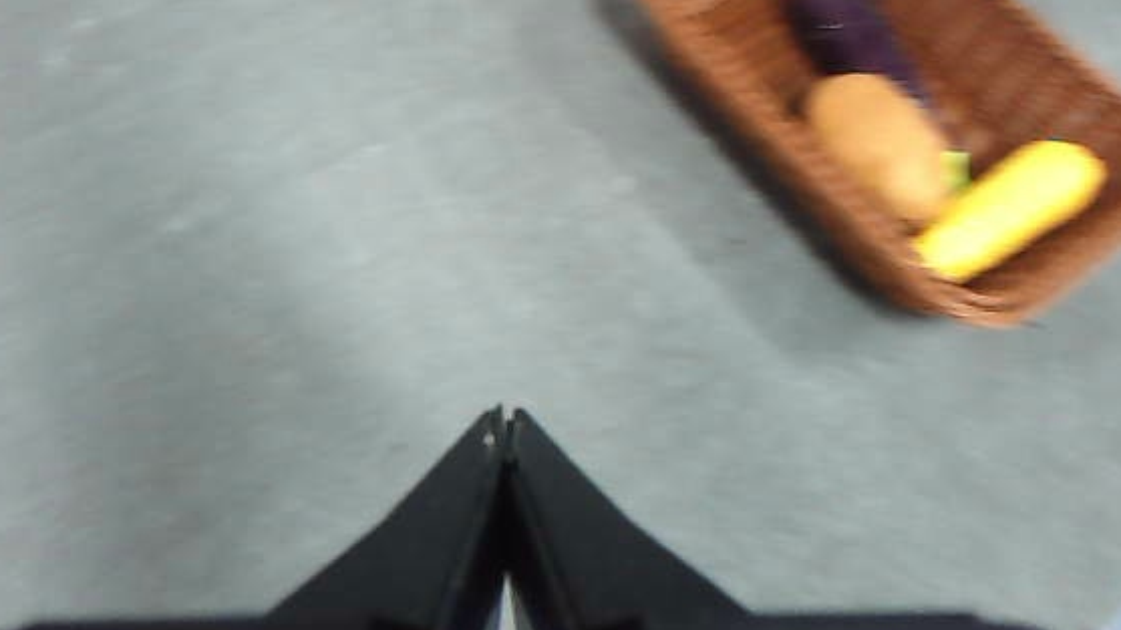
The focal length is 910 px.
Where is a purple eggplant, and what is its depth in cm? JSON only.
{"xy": [836, 17], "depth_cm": 55.5}
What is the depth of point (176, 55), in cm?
54.0
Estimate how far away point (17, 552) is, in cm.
39.2
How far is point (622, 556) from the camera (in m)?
0.088
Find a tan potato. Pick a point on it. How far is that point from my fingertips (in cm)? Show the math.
Where the fingertips would meet: at (504, 439), depth ≈ 13.3 cm
Tan potato: at (866, 121), depth ≈ 48.8 cm
Forward = object depth - fingertip depth = 48.8 - 13.3 = 35.5 cm
Right of the fingertips ≈ 19.3 cm
Down from the fingertips ≈ -9.8 cm
Distance = √(forward² + right² + down²) = √(35.5² + 19.3² + (-9.8)²) = 41.6 cm
